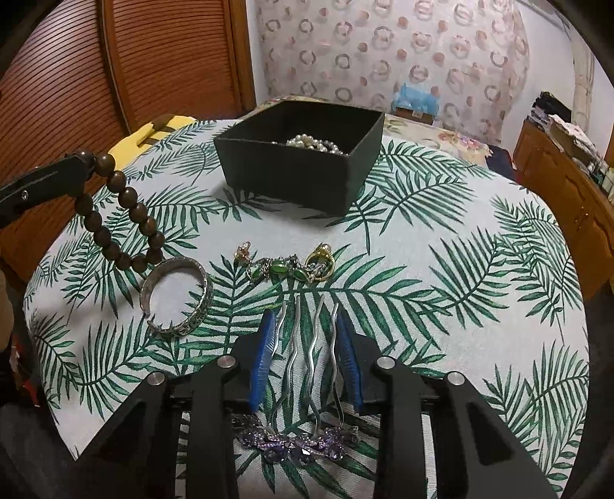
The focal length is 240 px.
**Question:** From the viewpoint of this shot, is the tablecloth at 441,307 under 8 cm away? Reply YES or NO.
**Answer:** NO.

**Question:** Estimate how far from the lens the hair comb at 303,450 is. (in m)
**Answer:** 0.09 m.

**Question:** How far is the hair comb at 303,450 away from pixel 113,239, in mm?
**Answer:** 260 mm.

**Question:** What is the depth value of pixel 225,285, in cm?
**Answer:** 16 cm.

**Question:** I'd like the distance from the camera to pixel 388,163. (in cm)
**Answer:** 24 cm.

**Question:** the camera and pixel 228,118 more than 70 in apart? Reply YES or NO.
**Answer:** NO.

